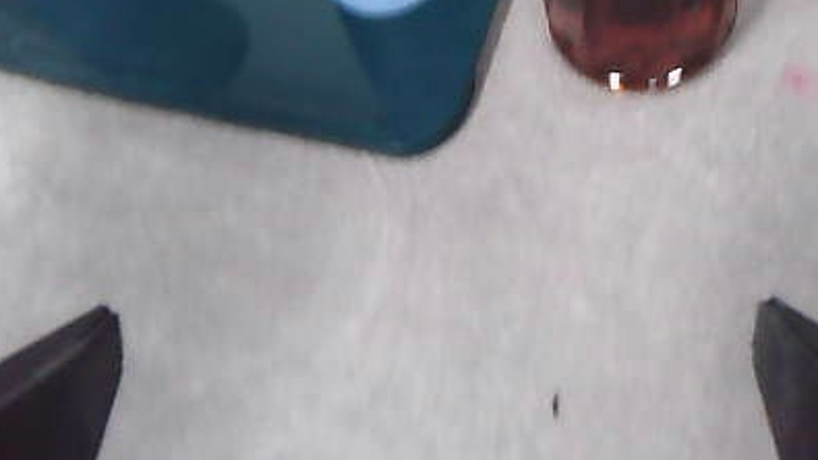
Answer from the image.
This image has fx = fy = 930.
How far does the TCP still need to travel forward to reach the level of the tray @ (187,13)?

0.272 m.

For alignment with the tray @ (187,13), what lateral step should the arm take?

0.104 m left.

